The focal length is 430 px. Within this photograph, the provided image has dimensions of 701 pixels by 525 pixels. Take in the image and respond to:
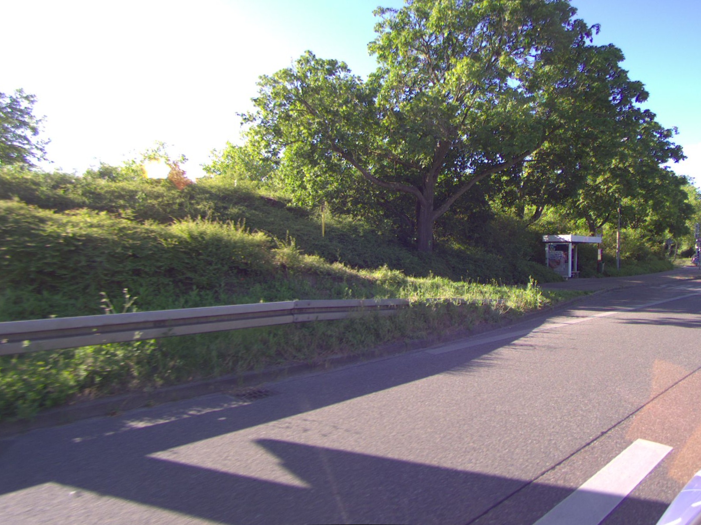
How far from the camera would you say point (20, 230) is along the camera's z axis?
21.0ft

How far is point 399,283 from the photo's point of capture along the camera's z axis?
33.0 feet

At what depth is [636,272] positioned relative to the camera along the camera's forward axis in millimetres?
30455

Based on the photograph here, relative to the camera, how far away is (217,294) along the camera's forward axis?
7496mm

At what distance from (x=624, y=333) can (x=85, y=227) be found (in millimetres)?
9831

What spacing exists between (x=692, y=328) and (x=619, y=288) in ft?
39.8

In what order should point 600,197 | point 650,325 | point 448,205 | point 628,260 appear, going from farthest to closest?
1. point 628,260
2. point 600,197
3. point 448,205
4. point 650,325

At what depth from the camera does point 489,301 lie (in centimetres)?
1010

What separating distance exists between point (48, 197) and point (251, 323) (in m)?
8.48

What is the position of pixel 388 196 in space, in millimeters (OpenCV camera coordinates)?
(1699, -2826, 19231)

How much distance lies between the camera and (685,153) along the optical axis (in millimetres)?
28635

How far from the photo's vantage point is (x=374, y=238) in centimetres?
1477

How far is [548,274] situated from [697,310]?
1044cm

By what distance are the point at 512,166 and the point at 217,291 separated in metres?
17.0

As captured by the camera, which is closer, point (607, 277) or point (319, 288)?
point (319, 288)

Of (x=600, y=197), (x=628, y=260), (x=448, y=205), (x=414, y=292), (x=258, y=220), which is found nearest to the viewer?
(x=414, y=292)

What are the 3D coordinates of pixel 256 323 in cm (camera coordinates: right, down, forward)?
(-127, 79, 591)

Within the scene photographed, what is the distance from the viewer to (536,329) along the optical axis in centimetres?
896

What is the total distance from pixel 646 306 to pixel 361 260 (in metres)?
8.67

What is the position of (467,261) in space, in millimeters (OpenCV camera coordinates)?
(4827, -44, 17776)

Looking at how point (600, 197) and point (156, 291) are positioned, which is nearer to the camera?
point (156, 291)

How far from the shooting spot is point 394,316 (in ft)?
25.1

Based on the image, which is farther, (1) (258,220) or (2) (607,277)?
(2) (607,277)
